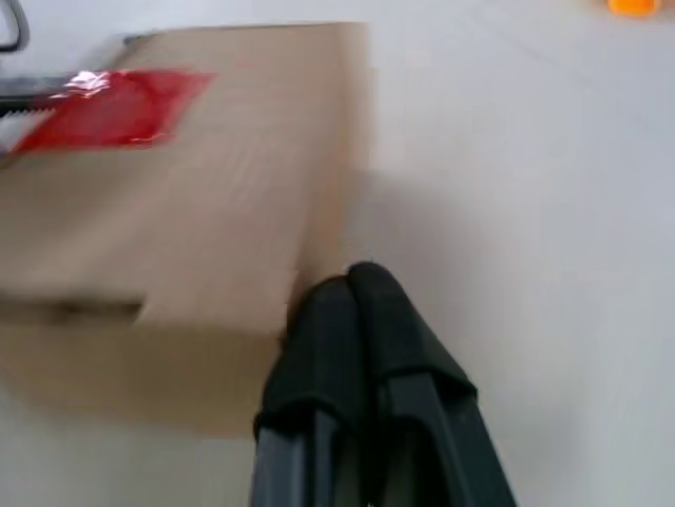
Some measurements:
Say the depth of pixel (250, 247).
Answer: 8.5 cm
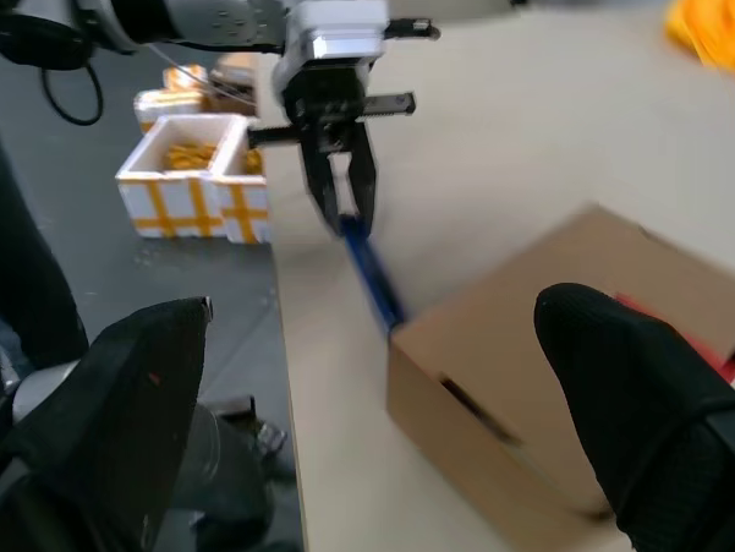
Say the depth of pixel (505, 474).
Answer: 17.3 cm
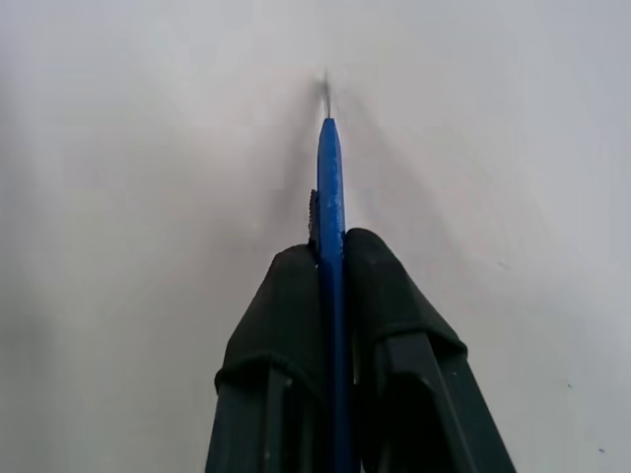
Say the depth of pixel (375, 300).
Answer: 6.5 cm
